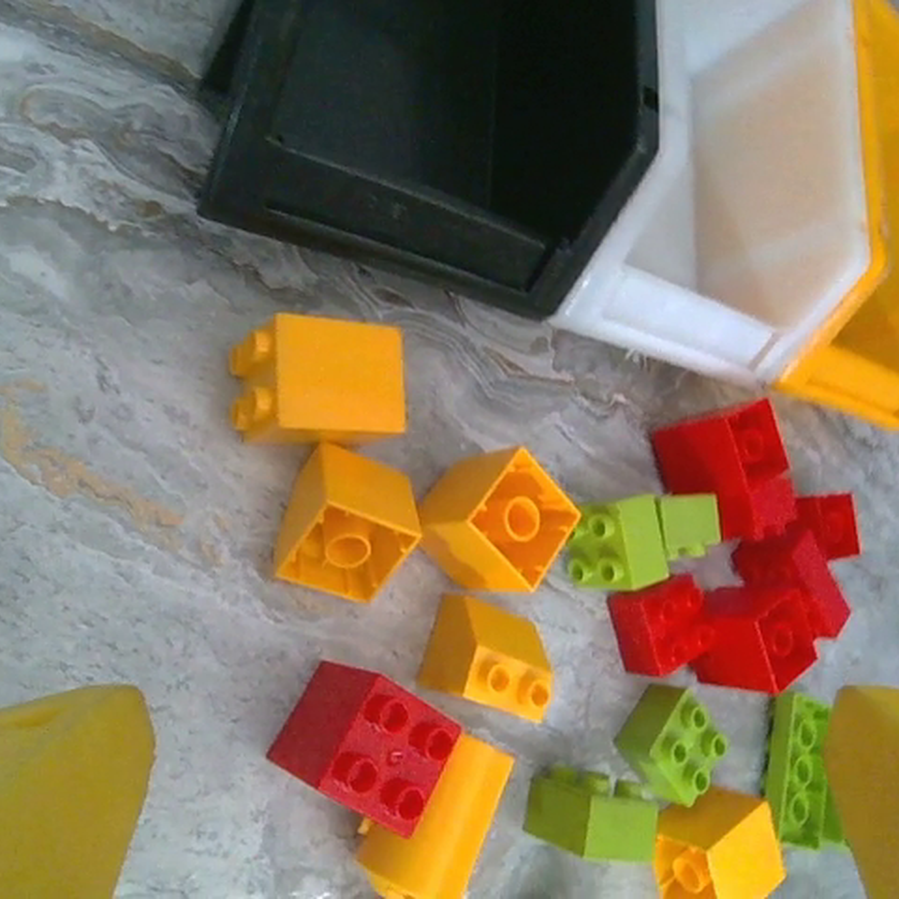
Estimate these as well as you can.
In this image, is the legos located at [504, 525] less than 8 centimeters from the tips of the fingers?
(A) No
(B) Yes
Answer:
A
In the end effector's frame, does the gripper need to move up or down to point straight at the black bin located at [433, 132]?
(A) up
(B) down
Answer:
A
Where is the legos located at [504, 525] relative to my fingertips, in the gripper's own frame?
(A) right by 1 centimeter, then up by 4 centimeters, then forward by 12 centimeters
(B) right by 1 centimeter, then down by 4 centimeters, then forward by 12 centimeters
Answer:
B
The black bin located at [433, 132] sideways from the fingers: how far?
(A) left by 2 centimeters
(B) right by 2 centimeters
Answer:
A
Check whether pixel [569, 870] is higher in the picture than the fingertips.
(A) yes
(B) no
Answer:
B
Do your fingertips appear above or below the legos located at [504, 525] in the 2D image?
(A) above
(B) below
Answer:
B
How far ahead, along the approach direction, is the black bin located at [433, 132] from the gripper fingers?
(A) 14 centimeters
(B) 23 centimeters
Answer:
B
